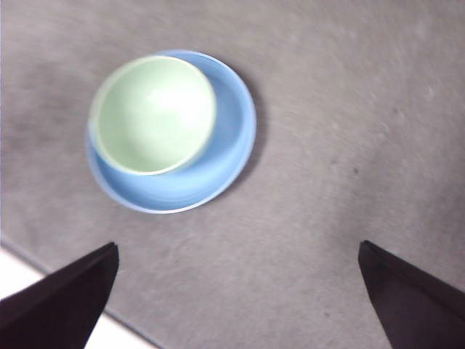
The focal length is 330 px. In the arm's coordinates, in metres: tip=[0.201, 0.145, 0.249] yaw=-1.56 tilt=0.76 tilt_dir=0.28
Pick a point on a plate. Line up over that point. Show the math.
Plate: at (232, 139)
Spot straight below the gripper: (291, 279)
Gap right in the image ≈ -0.057 m
Gap up in the image ≈ 0.153 m
Image right, in the arm's axes = (cos(yaw), sin(yaw)) = (cos(-1.56), sin(-1.56)) = (0.011, -1.000)
Image up, in the arm's axes = (-sin(yaw), cos(yaw)) = (1.000, 0.011)
Move = gap right × image right + gap up × image up = -0.057 × (0.011, -1.000) + 0.153 × (1.000, 0.011) = (0.152, 0.059) m
Goal = tip + move = (0.201, 0.145) + (0.152, 0.059) = (0.353, 0.204) m
Distance to move = √(0.152² + 0.059²) = 0.163 m
Lined up before moving (within 0.02 m)? 0.163 ≥ 0.02, so no
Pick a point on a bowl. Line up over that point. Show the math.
Bowl: at (154, 115)
Spot straight below the gripper: (291, 279)
Gap right in the image ≈ -0.151 m
Gap up in the image ≈ 0.187 m
Image right, in the arm's axes = (cos(yaw), sin(yaw)) = (cos(-1.56), sin(-1.56)) = (0.011, -1.000)
Image up, in the arm's axes = (-sin(yaw), cos(yaw)) = (1.000, 0.011)
Move = gap right × image right + gap up × image up = -0.151 × (0.011, -1.000) + 0.187 × (1.000, 0.011) = (0.185, 0.153) m
Goal = tip + move = (0.201, 0.145) + (0.185, 0.153) = (0.386, 0.298) m
Distance to move = √(0.185² + 0.153²) = 0.240 m
Lined up before moving (within 0.02 m)? 0.240 ≥ 0.02, so no
